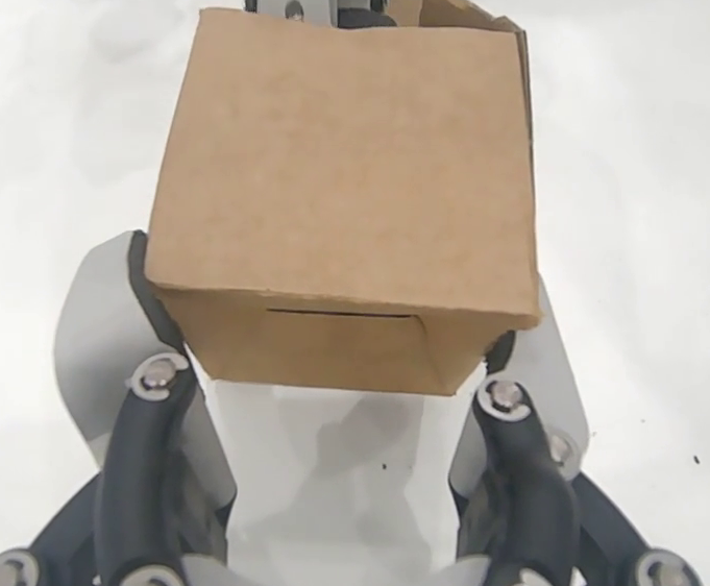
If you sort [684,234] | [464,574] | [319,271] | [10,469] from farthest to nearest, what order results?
[684,234] > [10,469] > [319,271] > [464,574]

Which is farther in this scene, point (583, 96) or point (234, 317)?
point (583, 96)

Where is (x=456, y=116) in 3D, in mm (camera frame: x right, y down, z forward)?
(22, -39, 109)

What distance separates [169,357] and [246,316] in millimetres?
17

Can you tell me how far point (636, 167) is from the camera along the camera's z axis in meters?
0.206

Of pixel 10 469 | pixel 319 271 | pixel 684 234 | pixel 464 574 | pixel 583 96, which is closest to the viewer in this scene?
pixel 464 574

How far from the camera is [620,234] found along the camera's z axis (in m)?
0.193

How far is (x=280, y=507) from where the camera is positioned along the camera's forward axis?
0.154 metres

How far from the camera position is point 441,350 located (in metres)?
0.108

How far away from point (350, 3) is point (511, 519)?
0.495 ft

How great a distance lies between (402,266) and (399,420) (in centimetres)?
8.6

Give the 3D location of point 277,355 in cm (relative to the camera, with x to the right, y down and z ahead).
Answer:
(-1.8, 1.5, 11.9)

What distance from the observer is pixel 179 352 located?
0.315ft

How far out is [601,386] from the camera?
17.0cm

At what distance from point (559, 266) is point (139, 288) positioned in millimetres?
150

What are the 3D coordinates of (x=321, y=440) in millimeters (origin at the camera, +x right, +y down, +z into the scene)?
(-11, 47, 162)

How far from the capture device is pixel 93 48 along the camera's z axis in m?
0.229

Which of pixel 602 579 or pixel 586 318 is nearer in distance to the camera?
pixel 602 579

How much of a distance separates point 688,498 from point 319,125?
0.158 meters

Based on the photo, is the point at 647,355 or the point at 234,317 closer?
the point at 234,317

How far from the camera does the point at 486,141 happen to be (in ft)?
0.349

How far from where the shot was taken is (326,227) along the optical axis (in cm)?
9.6
